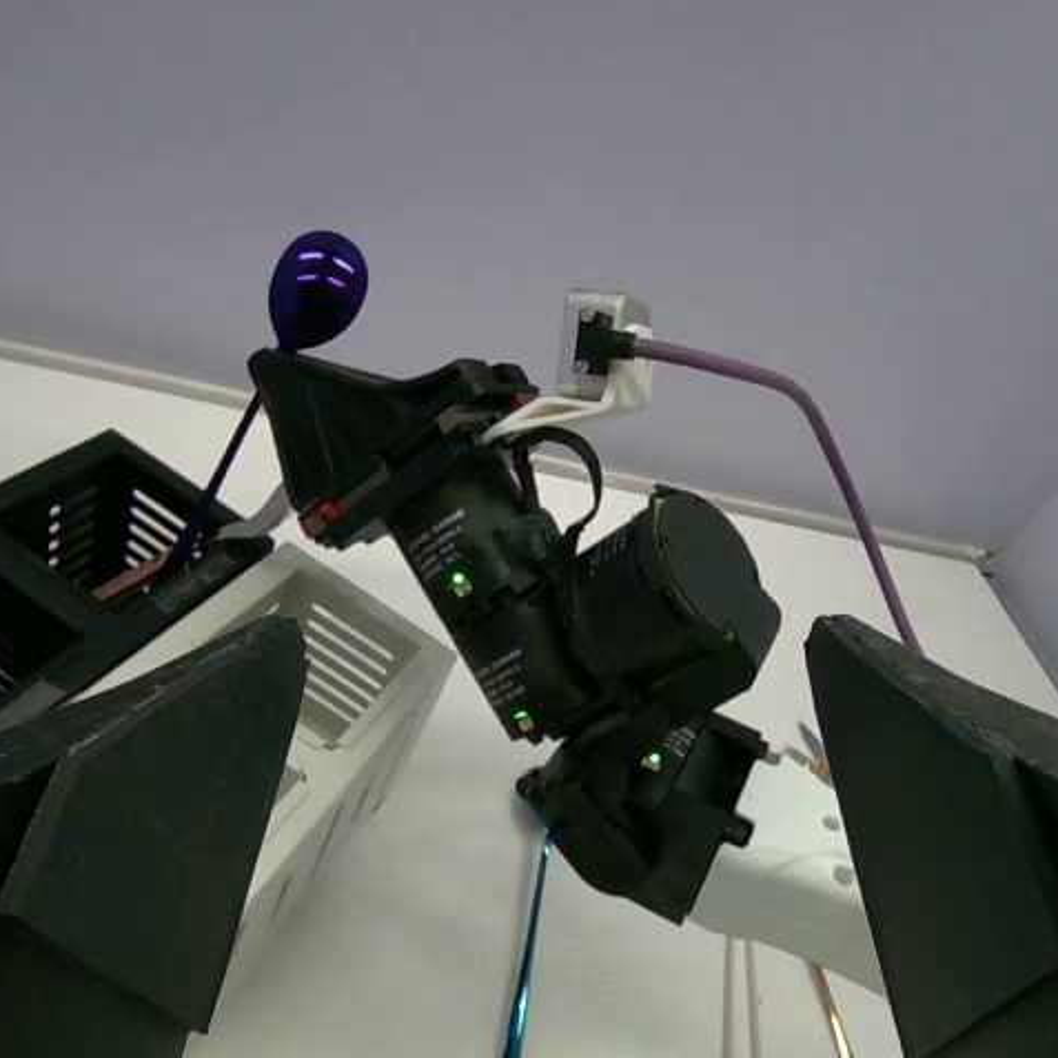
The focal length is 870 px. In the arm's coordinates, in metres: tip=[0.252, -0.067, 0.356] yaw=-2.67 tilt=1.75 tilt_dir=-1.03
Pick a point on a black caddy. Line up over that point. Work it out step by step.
Black caddy: at (5, 604)
Going straight down, the gripper lands: below the picture
Error right in the picture ≈ -0.167 m
Error up in the picture ≈ 0.166 m
Picture right, in the arm's axes = (cos(yaw), sin(yaw)) = (cos(-2.67), sin(-2.67)) = (-0.891, -0.454)
Picture up, in the arm's axes = (-sin(yaw), cos(yaw)) = (0.454, -0.891)
Move = error right × picture right + error up × picture up = -0.167 × (-0.891, -0.454) + 0.166 × (0.454, -0.891) = (0.224, -0.072) m
New position = tip + move = (0.252, -0.067) + (0.224, -0.072) = (0.476, -0.139) m
Distance to move = √(0.224² + (-0.072)²) = 0.235 m
Lined up to begin with (within 0.02 m)? 0.235 ≥ 0.02, so no
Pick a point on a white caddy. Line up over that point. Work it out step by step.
White caddy: at (349, 659)
Going straight down, the gripper lands: below the picture
Error right in the picture ≈ -0.018 m
Error up in the picture ≈ 0.202 m
Picture right, in the arm's axes = (cos(yaw), sin(yaw)) = (cos(-2.67), sin(-2.67)) = (-0.891, -0.454)
Picture up, in the arm's axes = (-sin(yaw), cos(yaw)) = (0.454, -0.891)
Move = error right × picture right + error up × picture up = -0.018 × (-0.891, -0.454) + 0.202 × (0.454, -0.891) = (0.108, -0.172) m
New position = tip + move = (0.252, -0.067) + (0.108, -0.172) = (0.360, -0.239) m
Distance to move = √(0.108² + (-0.172)²) = 0.203 m
Lined up to begin with (within 0.02 m)? 0.203 ≥ 0.02, so no
